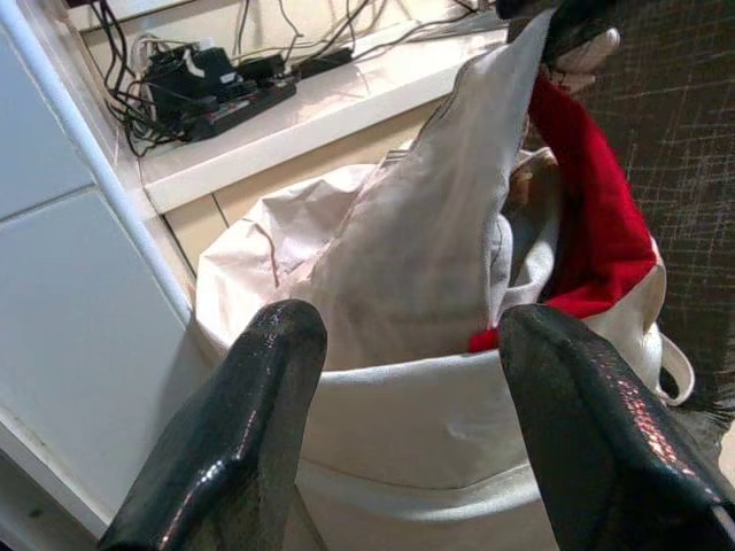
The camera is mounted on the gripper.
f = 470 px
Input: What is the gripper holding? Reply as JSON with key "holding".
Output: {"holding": null}
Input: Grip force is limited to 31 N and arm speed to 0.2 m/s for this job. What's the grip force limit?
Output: 31 N
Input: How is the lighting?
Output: Bright, with some glare and shadows
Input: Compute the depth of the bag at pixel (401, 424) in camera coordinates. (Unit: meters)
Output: 0.259 meters.
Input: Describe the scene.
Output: Two dark, shiny gripper fingers reach toward an open white fabric bag with some red cloth at its opening. Behind it, black cables and plugs are tangled on a white ledge. Pale blue panels are on the left and a dark, textured fabric is on the right.
